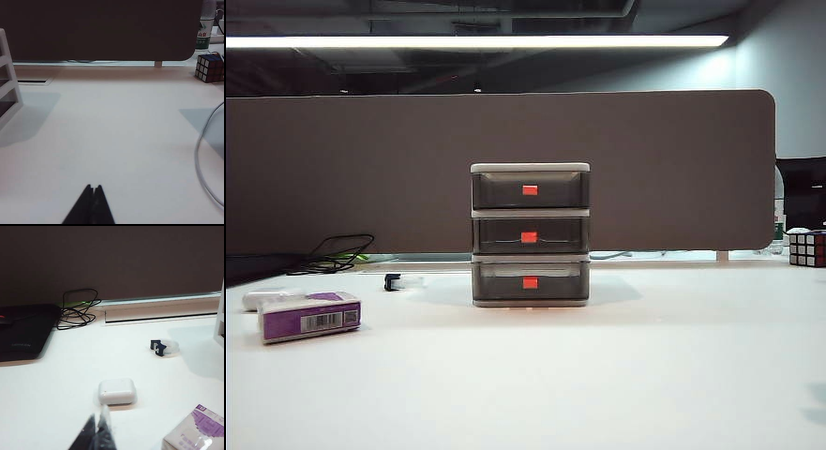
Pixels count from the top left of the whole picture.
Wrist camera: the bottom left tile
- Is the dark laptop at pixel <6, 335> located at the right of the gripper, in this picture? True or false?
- False.
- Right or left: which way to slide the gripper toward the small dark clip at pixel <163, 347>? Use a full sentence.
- Aligning the TCP with the small dark clip at pixel <163, 347> requires a shift to the right.
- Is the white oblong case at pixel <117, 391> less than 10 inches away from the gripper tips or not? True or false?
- True.
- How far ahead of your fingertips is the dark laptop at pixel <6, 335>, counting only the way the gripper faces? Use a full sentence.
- To be level with the dark laptop at pixel <6, 335>, the gripper must still advance 35.0 centimeters.
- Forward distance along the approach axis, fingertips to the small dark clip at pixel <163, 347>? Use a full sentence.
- Depth-wise, along the approach, the small dark clip at pixel <163, 347> lies in front of the fingers by 29.0 centimeters.
